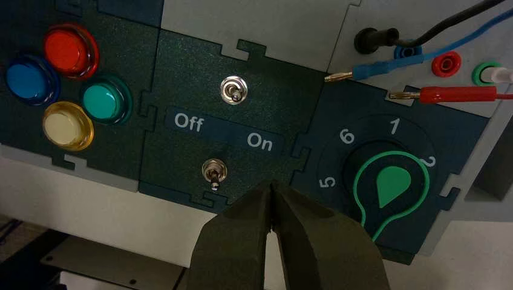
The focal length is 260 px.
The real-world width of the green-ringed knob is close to 4.1 cm.
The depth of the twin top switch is 15.3 cm.
